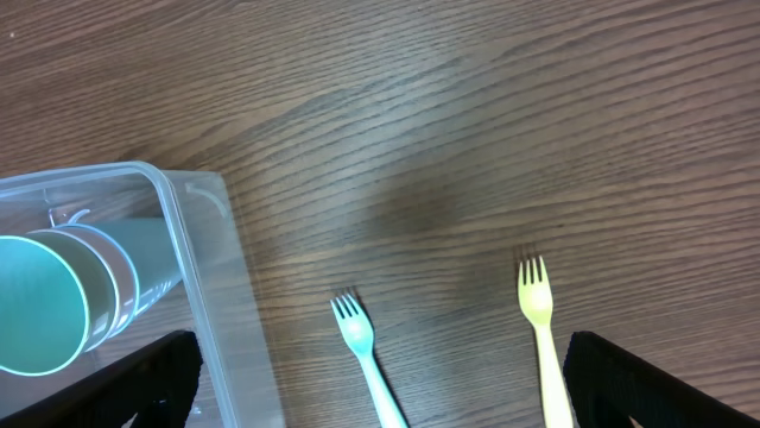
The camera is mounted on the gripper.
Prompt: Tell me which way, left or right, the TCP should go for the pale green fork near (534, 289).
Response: right

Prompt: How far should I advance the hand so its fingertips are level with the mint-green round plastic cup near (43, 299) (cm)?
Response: 9.9 centimeters

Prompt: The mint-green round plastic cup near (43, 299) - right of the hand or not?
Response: no

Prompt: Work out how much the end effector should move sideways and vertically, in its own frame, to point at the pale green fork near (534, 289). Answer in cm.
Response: right: 12.3 centimeters, down: 10.9 centimeters

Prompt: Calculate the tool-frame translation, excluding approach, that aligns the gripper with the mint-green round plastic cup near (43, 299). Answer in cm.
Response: left: 18.5 centimeters, down: 6.0 centimeters

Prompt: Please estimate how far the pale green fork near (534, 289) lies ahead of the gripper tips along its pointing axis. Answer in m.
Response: 0.179 meters

